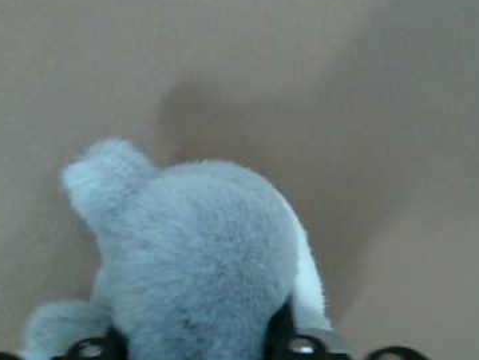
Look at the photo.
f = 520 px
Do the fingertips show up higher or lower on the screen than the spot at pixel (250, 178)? Lower.
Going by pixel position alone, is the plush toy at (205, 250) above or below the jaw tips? Above.
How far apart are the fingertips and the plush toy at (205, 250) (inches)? 2 in.
